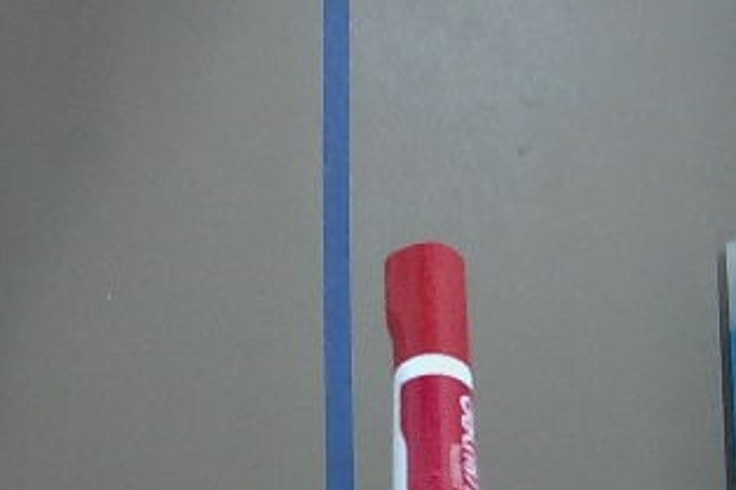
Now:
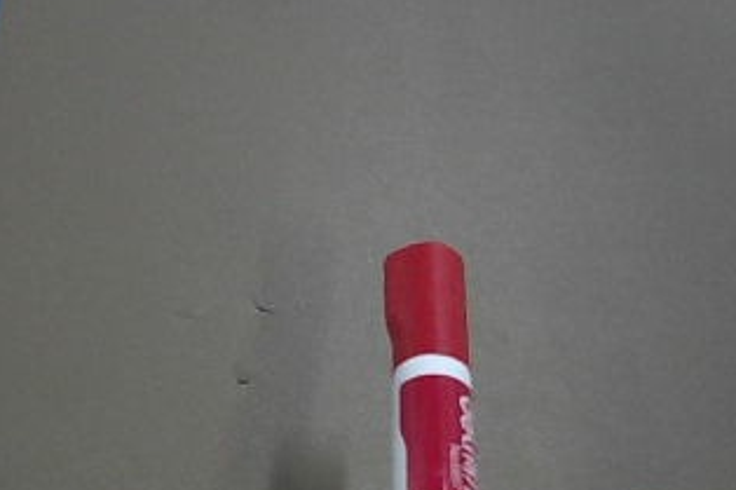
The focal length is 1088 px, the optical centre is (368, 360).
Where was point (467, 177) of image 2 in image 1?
[642, 288]
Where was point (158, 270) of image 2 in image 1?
hidden
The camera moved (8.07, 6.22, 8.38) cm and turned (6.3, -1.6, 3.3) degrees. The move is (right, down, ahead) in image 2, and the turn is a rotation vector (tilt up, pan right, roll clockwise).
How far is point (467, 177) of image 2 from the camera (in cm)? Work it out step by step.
Same point in image 1: (642, 288)
Lens distortion: small
Corrected for the turn = (642, 288) rotated by (-6.3, 1.6, -3.3) degrees = (673, 391)
Disparity in y = 391 - 177 = 214 px
Pixels from centre = 391 - 360 = 31 px
Depth = (focal length * move down - pixels from centre * move ahead) / disparity = (1088 * 6.22 - 31 * 8.38) / 214 = (6767.36 - 259.78) / 214 = 6507.58 / 214 = 30.4 cm
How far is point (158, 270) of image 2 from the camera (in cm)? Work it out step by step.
Same point in image 1: hidden, so can't triangulate
Depth: about 26.8 cm
